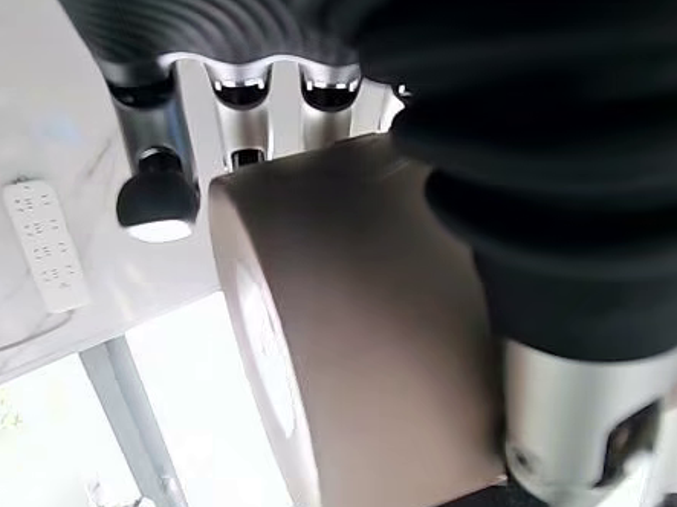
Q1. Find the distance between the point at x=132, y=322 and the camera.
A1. 0.849 metres or so.

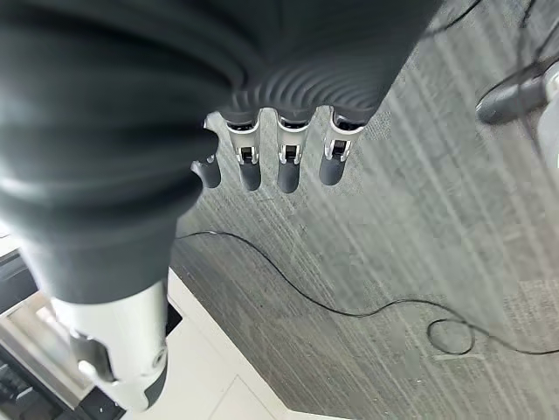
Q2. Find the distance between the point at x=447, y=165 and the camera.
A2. 0.594 metres or so.

